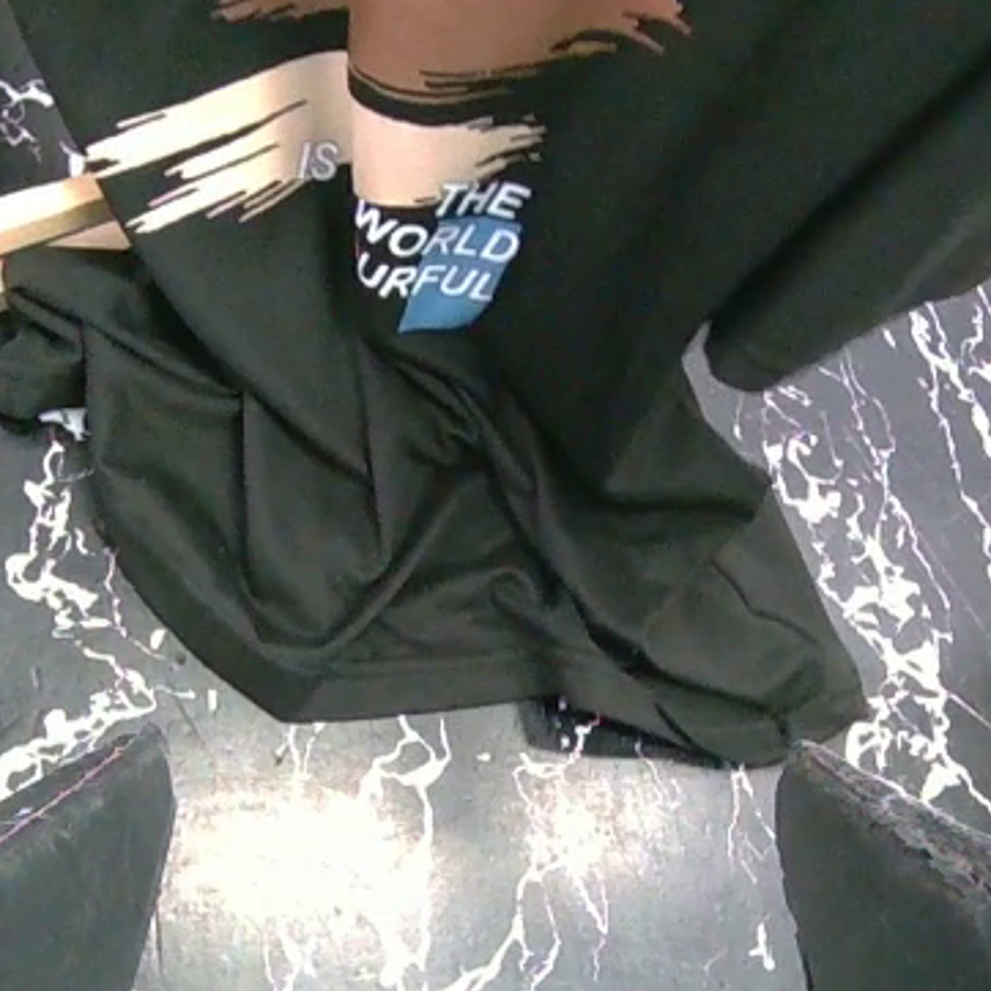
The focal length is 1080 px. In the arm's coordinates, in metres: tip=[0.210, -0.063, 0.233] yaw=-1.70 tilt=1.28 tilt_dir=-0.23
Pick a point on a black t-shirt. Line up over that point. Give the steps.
Black t-shirt: pixel (436, 203)
Where the gripper would land: (261, 928)
Offset right in the image ≈ 0.020 m
Offset up in the image ≈ 0.202 m
Image right, in the arm's axes = (cos(yaw), sin(yaw)) = (cos(-1.70), sin(-1.70)) = (-0.129, -0.992)
Image up, in the arm's axes = (-sin(yaw), cos(yaw)) = (0.992, -0.129)
Move = offset right × image right + offset up × image up = 0.020 × (-0.129, -0.992) + 0.202 × (0.992, -0.129) = (0.198, -0.046) m
New position = tip + move = (0.210, -0.063) + (0.198, -0.046) = (0.408, -0.109) m
Length of the move = √(0.198² + (-0.046)²) = 0.203 m
Lined up to begin with (within 0.02 m)? 0.203 ≥ 0.02, so no
